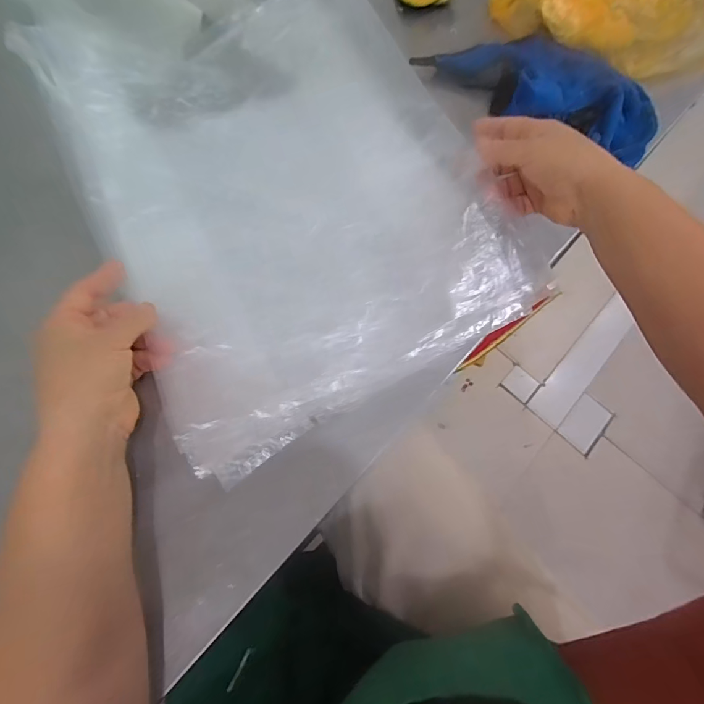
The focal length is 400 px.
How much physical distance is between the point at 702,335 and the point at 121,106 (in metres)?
0.543

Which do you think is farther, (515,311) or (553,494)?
(553,494)

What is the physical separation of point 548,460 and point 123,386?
3.764 feet

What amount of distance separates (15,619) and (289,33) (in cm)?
55.9

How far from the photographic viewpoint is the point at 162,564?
29.0 cm

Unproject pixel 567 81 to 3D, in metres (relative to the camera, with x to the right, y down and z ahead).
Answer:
(0.263, -0.330, 0.460)

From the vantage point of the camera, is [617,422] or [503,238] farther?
[617,422]

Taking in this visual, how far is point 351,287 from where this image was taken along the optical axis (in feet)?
1.192

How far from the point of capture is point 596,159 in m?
0.298

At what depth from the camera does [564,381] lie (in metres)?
1.201

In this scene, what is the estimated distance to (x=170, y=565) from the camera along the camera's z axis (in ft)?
0.958

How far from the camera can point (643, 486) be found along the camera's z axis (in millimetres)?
1088

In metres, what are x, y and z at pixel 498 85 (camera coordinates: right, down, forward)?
(0.182, -0.330, 0.471)

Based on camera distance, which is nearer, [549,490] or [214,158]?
[214,158]

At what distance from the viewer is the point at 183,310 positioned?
330mm

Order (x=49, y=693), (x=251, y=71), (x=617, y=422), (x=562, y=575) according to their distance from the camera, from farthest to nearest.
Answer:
1. (x=617, y=422)
2. (x=562, y=575)
3. (x=251, y=71)
4. (x=49, y=693)

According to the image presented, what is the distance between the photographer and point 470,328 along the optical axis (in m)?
0.344

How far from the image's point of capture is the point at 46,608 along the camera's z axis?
0.222 metres

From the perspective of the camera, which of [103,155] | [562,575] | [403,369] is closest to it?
[403,369]

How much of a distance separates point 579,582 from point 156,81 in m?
1.283

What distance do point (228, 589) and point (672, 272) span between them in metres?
0.400

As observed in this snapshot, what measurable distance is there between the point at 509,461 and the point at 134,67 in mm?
1145

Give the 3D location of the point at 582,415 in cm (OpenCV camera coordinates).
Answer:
(70.1, 19.2, 117.4)
